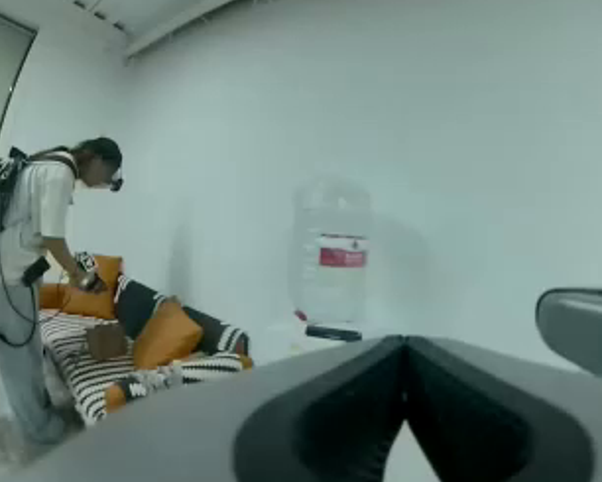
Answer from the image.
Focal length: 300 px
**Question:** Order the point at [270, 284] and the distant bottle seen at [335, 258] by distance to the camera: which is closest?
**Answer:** distant bottle seen at [335, 258]

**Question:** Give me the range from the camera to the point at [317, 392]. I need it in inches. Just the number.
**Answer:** 2.6

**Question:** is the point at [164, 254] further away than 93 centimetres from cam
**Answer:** yes

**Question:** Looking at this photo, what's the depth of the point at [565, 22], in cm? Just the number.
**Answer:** 64.0

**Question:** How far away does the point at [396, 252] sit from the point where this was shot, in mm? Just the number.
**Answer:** 1073

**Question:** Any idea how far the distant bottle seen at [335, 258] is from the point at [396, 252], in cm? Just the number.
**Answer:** 28.6

